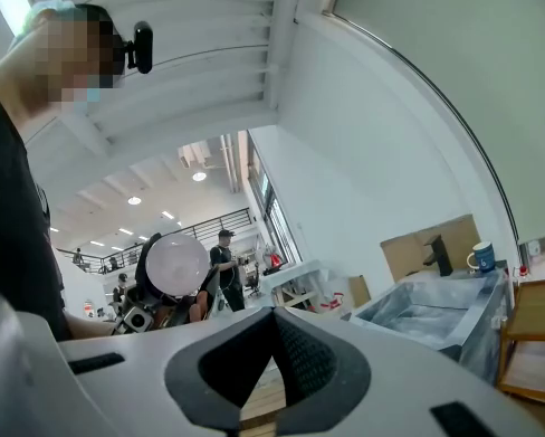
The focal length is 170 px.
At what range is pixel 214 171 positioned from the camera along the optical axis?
6.104 metres

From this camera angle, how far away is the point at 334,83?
952 millimetres

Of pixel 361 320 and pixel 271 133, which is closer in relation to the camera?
pixel 361 320

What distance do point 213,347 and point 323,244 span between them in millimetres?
1910

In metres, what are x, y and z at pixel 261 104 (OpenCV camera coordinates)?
(-0.135, -1.387, 1.853)

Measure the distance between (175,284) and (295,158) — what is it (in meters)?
1.934

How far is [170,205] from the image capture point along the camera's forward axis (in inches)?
223.44

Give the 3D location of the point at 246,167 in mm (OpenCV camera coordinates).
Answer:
(-937, -1835, 5887)

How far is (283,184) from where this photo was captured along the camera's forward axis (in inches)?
102.64

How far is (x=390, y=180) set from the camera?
0.821 metres

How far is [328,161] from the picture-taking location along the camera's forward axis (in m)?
1.335

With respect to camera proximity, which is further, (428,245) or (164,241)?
(428,245)

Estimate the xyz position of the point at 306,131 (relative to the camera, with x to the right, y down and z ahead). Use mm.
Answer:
(317, -829, 1494)

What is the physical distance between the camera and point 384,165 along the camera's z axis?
2.722 feet

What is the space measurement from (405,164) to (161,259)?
3.317ft

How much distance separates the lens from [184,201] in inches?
227.51

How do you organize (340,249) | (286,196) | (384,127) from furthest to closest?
(286,196) > (340,249) > (384,127)

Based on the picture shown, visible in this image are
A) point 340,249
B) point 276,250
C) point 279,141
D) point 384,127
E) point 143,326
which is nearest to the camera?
point 143,326

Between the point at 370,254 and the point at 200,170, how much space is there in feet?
20.053

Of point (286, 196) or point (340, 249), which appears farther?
point (286, 196)

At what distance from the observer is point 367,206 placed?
1.051 meters

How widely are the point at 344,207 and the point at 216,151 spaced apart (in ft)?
18.517

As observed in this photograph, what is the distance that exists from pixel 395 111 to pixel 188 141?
6.455ft
